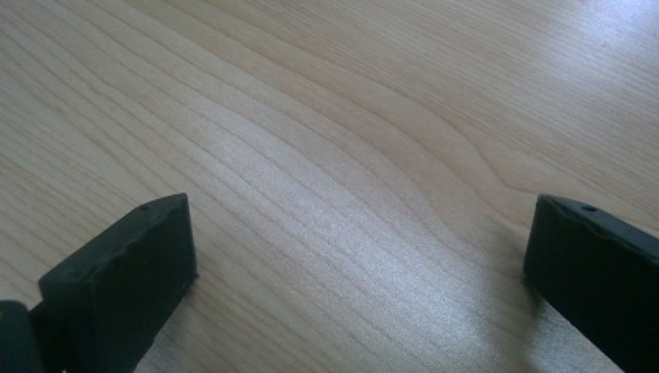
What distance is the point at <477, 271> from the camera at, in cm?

9.7

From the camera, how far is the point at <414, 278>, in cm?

9.6

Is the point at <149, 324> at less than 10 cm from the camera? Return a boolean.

true

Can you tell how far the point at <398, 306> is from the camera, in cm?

9.3

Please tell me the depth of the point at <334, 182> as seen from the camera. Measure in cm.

10.9

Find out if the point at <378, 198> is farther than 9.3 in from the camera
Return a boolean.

false

